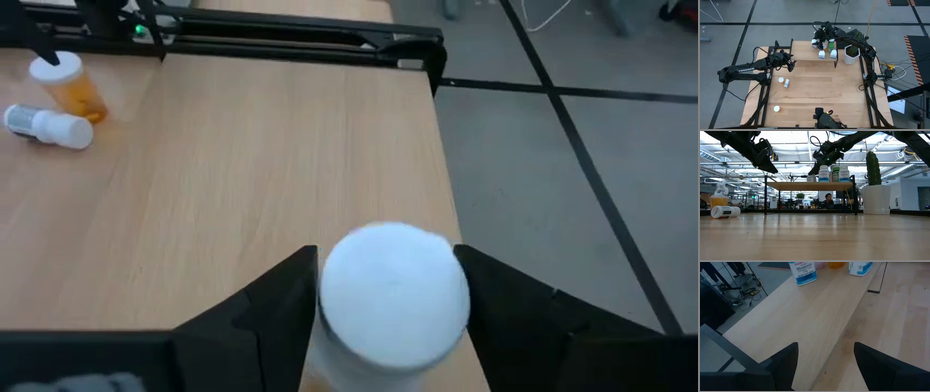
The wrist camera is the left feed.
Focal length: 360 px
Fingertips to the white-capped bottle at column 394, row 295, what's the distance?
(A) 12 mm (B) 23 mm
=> (B) 23 mm
